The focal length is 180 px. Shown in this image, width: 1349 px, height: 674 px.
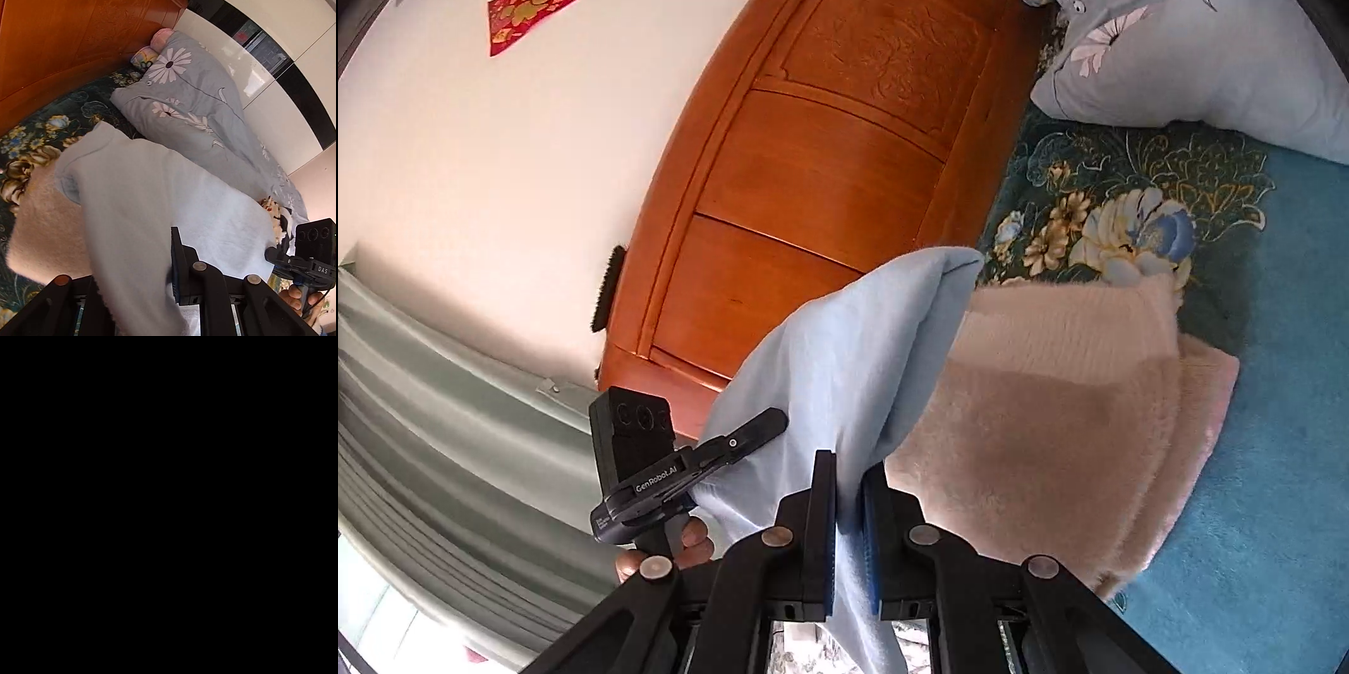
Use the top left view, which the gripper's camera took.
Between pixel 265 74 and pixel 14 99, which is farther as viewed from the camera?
pixel 265 74

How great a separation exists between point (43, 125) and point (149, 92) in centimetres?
51.4

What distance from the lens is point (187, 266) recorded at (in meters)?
0.084

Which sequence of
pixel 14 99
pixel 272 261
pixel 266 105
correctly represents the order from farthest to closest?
pixel 266 105 → pixel 14 99 → pixel 272 261

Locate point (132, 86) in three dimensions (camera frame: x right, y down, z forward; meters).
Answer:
(-0.158, -0.378, 0.750)

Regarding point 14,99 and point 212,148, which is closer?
point 14,99

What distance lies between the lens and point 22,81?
0.301 metres

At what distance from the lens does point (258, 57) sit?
4.001 feet

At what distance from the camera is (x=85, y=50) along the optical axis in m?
0.461

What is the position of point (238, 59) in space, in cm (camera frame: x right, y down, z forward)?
(63.3, -96.2, 127.8)

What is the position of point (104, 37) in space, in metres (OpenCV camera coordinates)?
(-0.212, -0.475, 0.481)

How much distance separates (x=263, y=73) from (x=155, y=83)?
111.1 centimetres

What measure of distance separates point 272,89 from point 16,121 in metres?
1.824

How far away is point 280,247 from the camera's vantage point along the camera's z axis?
65.6 cm

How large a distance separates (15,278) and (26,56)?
48.0 cm

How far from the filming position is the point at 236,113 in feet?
2.848

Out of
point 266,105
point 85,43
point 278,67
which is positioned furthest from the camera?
point 266,105

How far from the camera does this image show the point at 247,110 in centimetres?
155.6

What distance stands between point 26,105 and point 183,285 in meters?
0.582

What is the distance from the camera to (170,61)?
804 millimetres

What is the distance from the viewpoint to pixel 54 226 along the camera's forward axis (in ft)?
0.580

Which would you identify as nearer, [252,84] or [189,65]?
[189,65]

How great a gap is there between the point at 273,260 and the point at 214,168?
462mm
